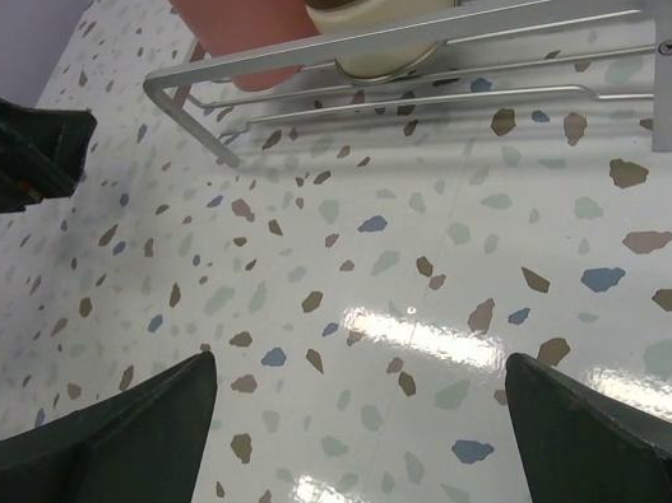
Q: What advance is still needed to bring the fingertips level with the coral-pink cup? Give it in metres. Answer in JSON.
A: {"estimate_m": 0.226}
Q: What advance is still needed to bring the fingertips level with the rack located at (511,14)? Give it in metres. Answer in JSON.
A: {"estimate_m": 0.131}
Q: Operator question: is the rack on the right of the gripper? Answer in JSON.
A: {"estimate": true}
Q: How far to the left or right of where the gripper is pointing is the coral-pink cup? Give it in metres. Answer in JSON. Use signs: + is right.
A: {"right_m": -0.076}
